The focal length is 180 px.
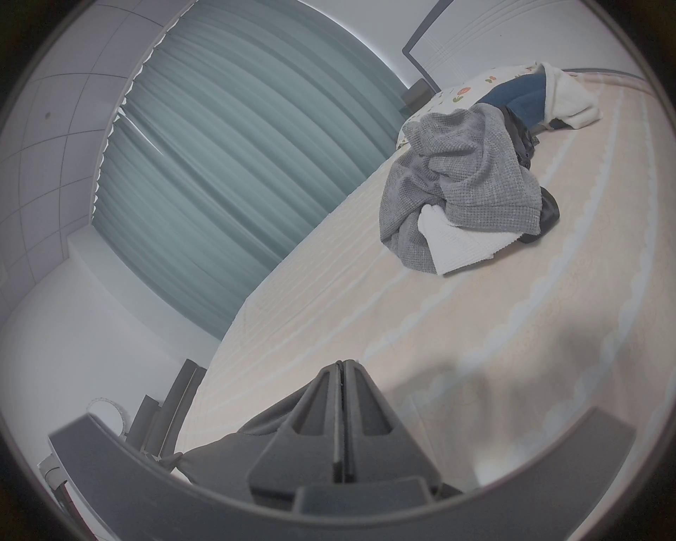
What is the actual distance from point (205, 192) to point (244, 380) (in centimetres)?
157.7

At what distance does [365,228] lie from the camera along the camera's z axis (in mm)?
483

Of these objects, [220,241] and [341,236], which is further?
[220,241]

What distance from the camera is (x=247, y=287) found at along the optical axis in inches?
69.23

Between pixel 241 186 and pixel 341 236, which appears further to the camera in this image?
pixel 241 186

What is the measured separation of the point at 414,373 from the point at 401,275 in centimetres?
13.7

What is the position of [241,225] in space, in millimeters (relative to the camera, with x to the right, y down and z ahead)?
(-840, -390, 1452)

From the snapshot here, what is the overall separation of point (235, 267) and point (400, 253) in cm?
176.9

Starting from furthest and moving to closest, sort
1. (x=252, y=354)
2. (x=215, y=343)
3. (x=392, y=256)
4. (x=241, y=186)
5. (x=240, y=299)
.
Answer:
(x=215, y=343) > (x=240, y=299) > (x=241, y=186) > (x=252, y=354) > (x=392, y=256)

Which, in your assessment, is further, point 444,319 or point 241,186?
point 241,186

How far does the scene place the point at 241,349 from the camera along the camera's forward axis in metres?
0.63

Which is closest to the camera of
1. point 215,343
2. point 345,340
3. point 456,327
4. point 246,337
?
point 456,327

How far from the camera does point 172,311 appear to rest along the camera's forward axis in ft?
6.07

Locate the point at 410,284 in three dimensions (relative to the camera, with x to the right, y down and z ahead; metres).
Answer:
(0.095, 0.018, 0.229)

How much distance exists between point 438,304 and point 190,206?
1955 millimetres

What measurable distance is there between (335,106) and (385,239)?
4.467 feet

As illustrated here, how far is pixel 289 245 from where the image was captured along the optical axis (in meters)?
1.54

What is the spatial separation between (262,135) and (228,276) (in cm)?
133.8

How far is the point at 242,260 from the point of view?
161.4cm

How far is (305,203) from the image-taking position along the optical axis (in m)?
1.38

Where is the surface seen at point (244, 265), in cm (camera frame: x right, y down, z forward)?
(-88.6, -5.6, 163.2)

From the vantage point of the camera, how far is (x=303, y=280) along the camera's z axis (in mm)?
586

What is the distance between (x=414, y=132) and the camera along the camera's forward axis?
0.615 ft
